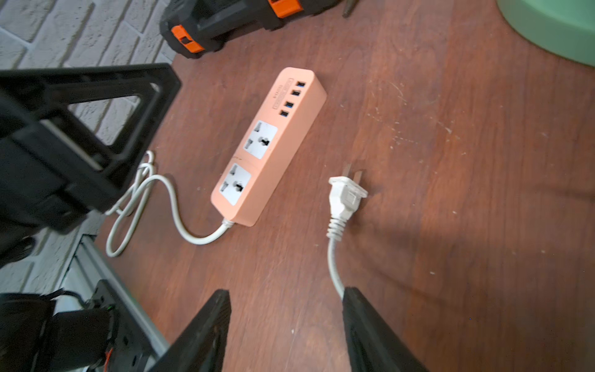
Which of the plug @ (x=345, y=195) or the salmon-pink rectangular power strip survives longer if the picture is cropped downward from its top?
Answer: the plug
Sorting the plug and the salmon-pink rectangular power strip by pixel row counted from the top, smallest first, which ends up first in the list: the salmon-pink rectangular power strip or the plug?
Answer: the salmon-pink rectangular power strip
